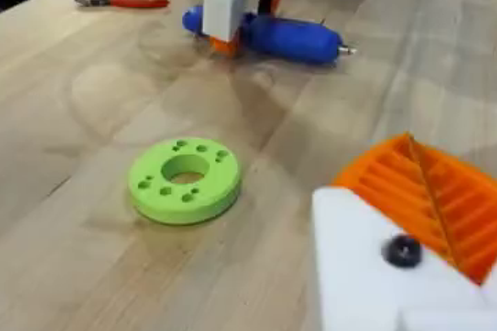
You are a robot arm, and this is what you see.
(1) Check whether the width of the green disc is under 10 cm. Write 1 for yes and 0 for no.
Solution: 1
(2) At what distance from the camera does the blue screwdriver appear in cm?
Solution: 57.5
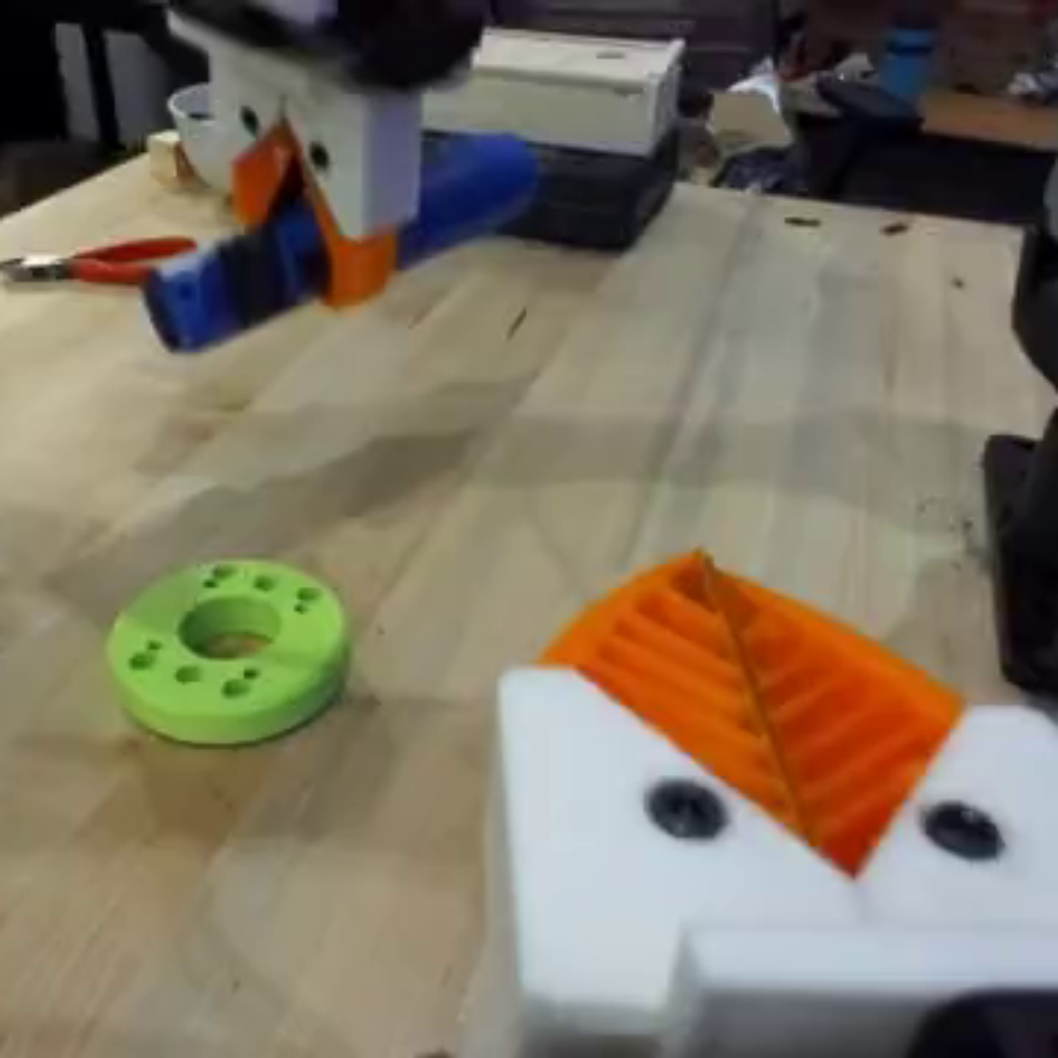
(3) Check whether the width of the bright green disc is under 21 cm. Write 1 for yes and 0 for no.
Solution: 1
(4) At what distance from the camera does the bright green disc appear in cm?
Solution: 41.9
